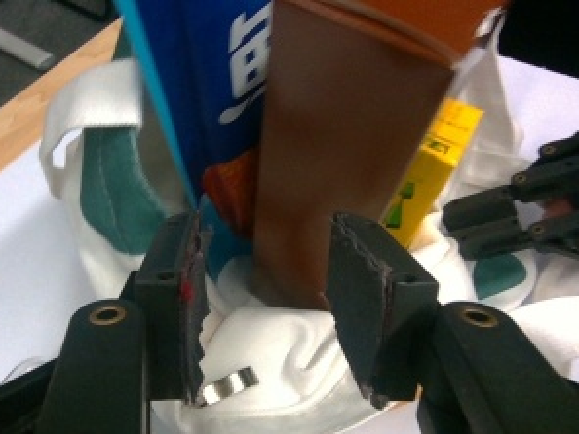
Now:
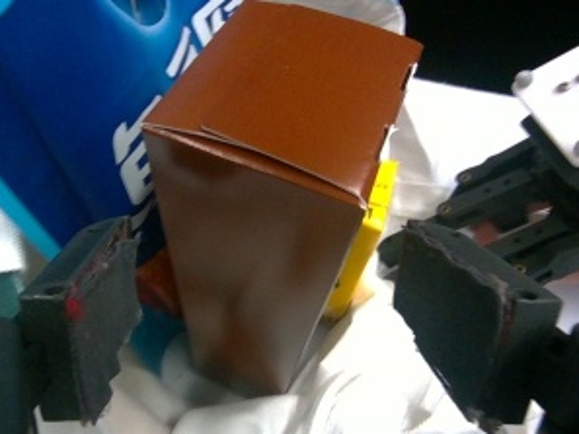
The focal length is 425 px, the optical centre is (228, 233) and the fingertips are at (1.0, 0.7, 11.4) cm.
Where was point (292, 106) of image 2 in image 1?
out of view
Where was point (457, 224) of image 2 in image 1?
[529, 197]
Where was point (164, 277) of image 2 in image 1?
[243, 182]
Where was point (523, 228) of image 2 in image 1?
out of view
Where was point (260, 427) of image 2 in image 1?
[306, 328]
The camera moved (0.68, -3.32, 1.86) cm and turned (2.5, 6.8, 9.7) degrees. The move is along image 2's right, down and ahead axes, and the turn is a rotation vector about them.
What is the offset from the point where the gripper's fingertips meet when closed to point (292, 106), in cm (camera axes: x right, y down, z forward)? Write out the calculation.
Match in image 1: out of view, so can't triangulate
Depth ~ 9.9 cm
Right of the camera = (x - centre x) * depth / focal length = (292 - 228) * 9.9 / 425 = 1.5 cm
Down from the camera = (y - centre y) * depth / focal length = (106 - 233) * 9.9 / 425 = -3.0 cm
Offset = (right, down, depth) - fingertips = (1.5, -3.0, 9.9) - (1.0, 0.7, 11.4) = (0.5, -3.7, -1.5) cm
Is that point where the fingertips would close? no
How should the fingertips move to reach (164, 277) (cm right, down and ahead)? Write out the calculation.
Match in image 1: (243, 182)
Lens distortion: small
Corrected for the turn = (243, 182) rotated by (-2.5, -6.8, -9.7) degrees = (185, 203)
Disparity in y = 203 - 277 = -74 px
Pixels from centre = 203 - 233 = -30 px
Depth = (focal length * move down - pixels from centre * move ahead) / disparity = (425 * (-3.32) - (-30) * 1.86) / (-74) = (-1411 - (-55.8)) / (-74) = -1355.2 / (-74) = 18.3 cm
Right of the camera = (x - centre x) * depth / focal length = (164 - 228) * 18.3 / 425 = -2.8 cm
Down from the camera = (y - centre y) * depth / focal length = (277 - 233) * 18.3 / 425 = 1.9 cm
Offset = (right, down, depth) - fingertips = (-2.8, 1.9, 18.3) - (1.0, 0.7, 11.4) = (-3.8, 1.2, 6.9) cm
Is that point where the fingertips would close? no
